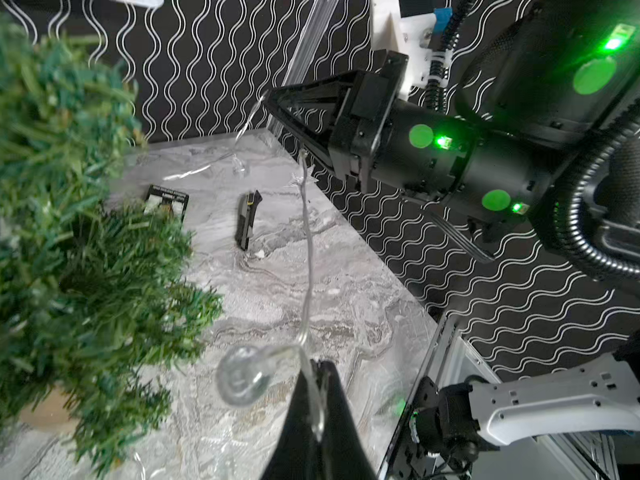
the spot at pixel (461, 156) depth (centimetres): 17.6
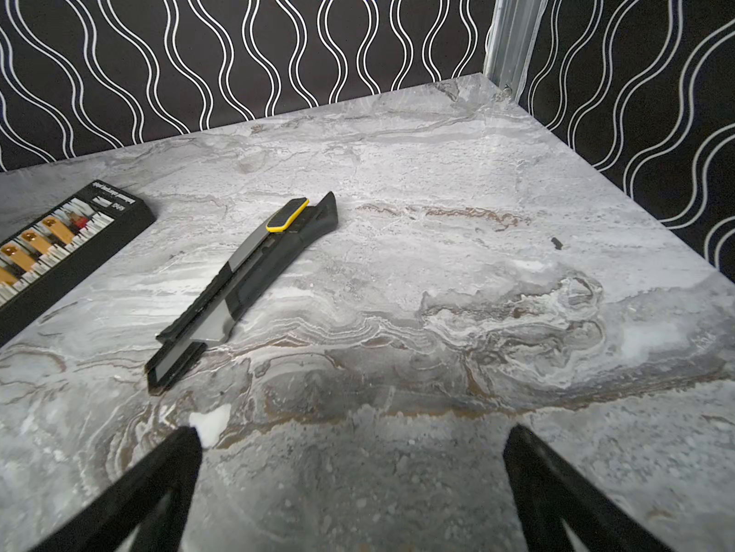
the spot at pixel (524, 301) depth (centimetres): 18.2
